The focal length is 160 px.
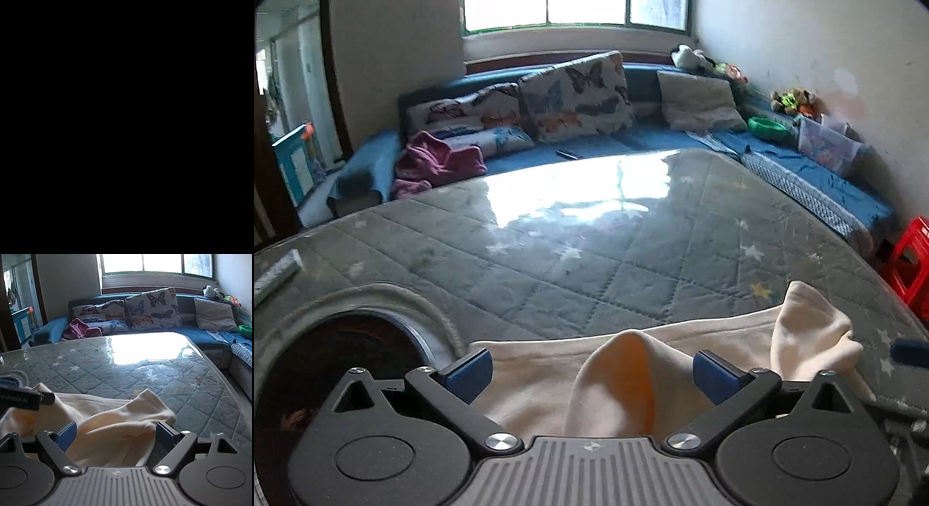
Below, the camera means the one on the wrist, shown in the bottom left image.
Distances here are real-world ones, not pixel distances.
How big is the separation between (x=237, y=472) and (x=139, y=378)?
0.292 meters

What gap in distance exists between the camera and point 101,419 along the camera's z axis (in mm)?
216

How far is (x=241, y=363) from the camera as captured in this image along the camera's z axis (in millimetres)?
1181

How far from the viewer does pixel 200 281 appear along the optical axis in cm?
213.4

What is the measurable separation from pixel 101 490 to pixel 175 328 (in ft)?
5.938

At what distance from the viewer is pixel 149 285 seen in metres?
2.187

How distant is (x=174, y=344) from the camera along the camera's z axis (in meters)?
0.469

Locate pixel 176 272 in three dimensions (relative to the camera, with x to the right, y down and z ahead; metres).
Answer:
(0.899, -1.873, 2.168)

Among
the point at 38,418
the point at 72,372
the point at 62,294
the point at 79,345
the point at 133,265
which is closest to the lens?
the point at 38,418

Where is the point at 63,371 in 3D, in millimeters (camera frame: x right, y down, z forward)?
(-158, -24, 380)

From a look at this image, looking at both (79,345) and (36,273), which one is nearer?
(79,345)

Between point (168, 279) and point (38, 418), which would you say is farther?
point (168, 279)

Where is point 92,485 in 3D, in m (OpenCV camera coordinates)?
(-0.012, 0.038, 0.046)

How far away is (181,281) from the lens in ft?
7.051

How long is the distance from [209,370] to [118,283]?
237.5cm

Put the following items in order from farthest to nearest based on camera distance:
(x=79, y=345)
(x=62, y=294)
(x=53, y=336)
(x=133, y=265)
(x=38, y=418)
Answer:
(x=133, y=265) > (x=62, y=294) > (x=53, y=336) > (x=79, y=345) > (x=38, y=418)

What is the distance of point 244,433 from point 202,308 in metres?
1.924

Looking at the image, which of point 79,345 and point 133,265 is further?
point 133,265

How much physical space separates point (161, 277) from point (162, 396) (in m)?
2.551

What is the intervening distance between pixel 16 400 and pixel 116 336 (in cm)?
46.5

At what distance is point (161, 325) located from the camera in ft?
5.429

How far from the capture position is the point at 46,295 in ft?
5.374

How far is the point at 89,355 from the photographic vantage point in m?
0.438
